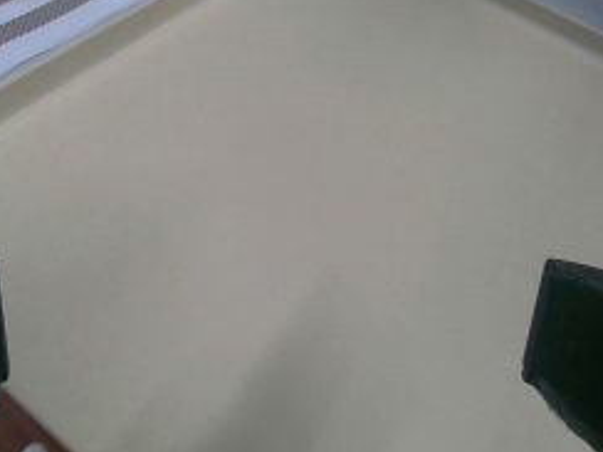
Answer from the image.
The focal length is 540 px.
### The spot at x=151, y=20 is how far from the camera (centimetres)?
23.6

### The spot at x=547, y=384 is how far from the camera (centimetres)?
9.0

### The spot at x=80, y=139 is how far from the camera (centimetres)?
18.8

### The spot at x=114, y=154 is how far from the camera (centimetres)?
18.9

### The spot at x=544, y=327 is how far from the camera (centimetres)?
9.0

